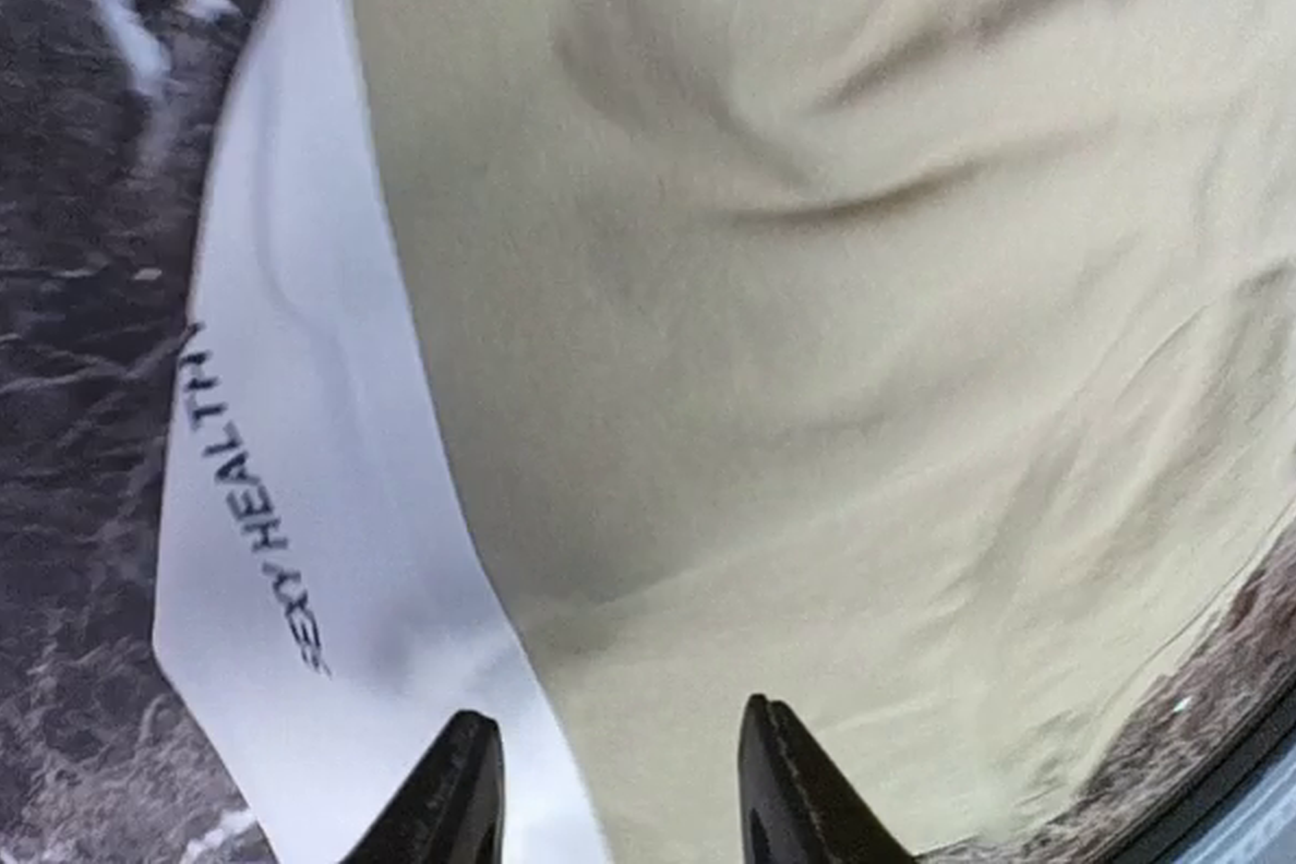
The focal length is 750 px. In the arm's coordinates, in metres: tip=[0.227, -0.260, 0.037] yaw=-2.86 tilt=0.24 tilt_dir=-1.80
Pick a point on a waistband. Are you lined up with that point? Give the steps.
Waistband: at (297, 448)
Going straight down, the gripper lands at: (600, 629)
Offset right in the picture ~ -0.046 m
Offset up in the picture ~ 0.034 m
Picture right, in the arm's axes = (cos(yaw), sin(yaw)) = (cos(-2.86), sin(-2.86)) = (-0.961, -0.278)
Picture up, in the arm's axes = (-sin(yaw), cos(yaw)) = (0.278, -0.961)
Move = offset right * picture right + offset up * picture up = -0.046 * (-0.961, -0.278) + 0.034 * (0.278, -0.961) = (0.054, -0.020) m
Goal = tip + move = (0.227, -0.260) + (0.054, -0.020) = (0.281, -0.280) m
Distance to move = sqrt(0.054**2 + (-0.020)**2) = 0.058 m
Lined up (within 0.02 m)? 0.058 >= 0.02, so no
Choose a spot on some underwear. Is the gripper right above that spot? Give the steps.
Underwear: at (843, 321)
Going straight down, the gripper lands at: (600, 629)
Offset right in the picture ~ 0.039 m
Offset up in the picture ~ 0.051 m
Picture right, in the arm's axes = (cos(yaw), sin(yaw)) = (cos(-2.86), sin(-2.86)) = (-0.961, -0.278)
Picture up, in the arm's axes = (-sin(yaw), cos(yaw)) = (0.278, -0.961)
Move = offset right * picture right + offset up * picture up = 0.039 * (-0.961, -0.278) + 0.051 * (0.278, -0.961) = (-0.023, -0.060) m
Goal = tip + move = (0.227, -0.260) + (-0.023, -0.060) = (0.204, -0.320) m
Distance to move = sqrt((-0.023)**2 + (-0.060)**2) = 0.064 m
Lined up (within 0.02 m)? 0.064 >= 0.02, so no
